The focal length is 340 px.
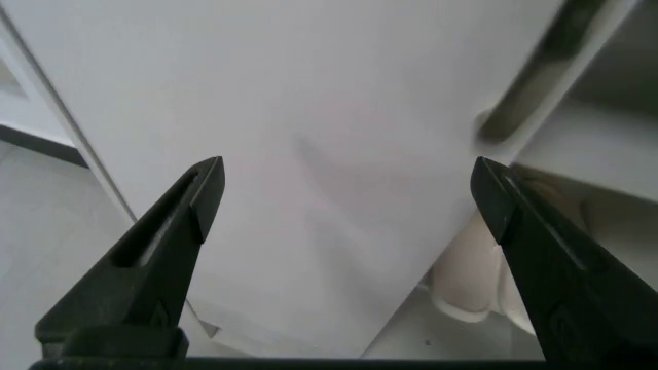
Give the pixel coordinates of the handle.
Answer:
(536, 71)

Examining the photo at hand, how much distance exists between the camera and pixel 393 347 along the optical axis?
0.490 m

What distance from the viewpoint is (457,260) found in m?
0.378

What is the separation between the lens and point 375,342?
1.635 feet

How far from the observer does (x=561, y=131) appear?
0.841 feet

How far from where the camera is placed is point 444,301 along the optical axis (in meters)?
0.350

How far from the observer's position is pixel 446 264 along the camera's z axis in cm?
37.6
